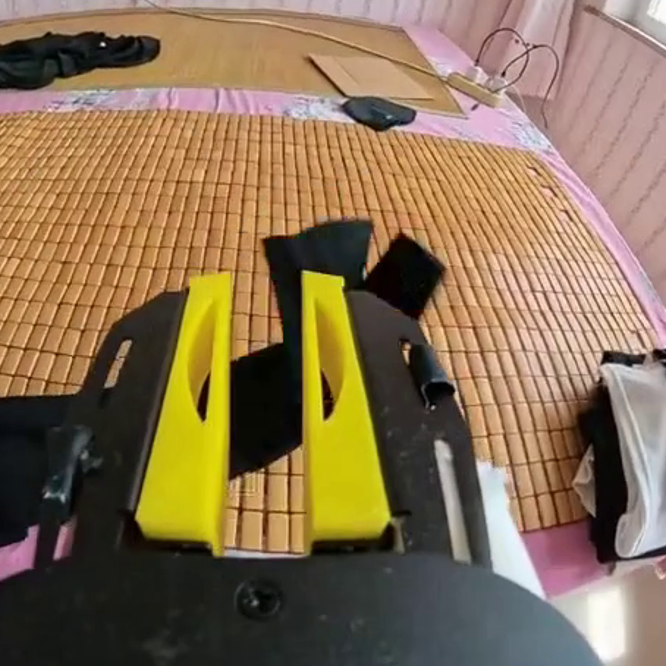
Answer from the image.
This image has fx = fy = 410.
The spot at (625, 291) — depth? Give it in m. Approximately 0.701 m
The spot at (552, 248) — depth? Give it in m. Approximately 0.718 m
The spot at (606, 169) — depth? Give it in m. Approximately 1.306 m
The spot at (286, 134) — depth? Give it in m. Approximately 0.770 m
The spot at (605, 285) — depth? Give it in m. Approximately 0.694 m
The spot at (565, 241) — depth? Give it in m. Approximately 0.745 m
